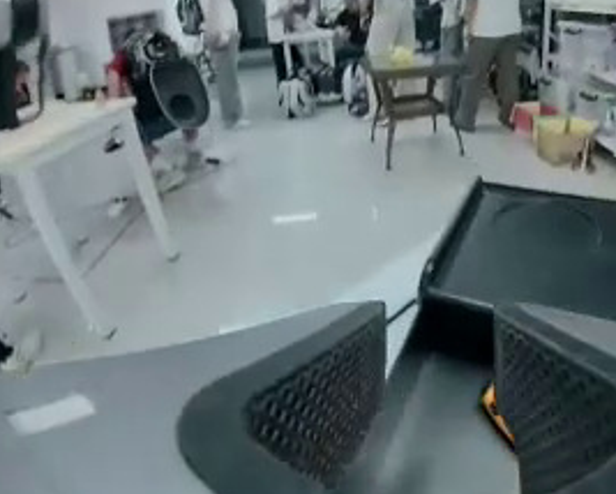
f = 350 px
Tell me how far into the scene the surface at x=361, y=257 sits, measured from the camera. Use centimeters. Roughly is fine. 159 cm
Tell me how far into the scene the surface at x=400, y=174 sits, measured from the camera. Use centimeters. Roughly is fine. 208 cm
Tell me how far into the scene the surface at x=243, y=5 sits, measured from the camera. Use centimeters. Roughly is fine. 524 cm
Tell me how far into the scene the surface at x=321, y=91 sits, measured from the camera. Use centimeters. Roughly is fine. 346 cm
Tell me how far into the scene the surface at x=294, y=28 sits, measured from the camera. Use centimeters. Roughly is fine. 355 cm
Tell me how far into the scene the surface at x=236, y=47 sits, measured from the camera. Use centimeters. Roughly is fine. 287 cm
